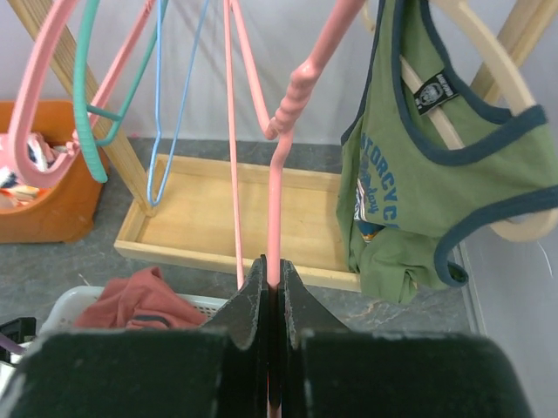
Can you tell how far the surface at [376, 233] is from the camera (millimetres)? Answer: The depth is 555mm.
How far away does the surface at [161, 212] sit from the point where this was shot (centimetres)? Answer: Close to 74cm.
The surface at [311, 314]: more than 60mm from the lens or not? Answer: yes
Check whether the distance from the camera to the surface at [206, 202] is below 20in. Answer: no
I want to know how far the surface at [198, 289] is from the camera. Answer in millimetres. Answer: It's 658mm away.
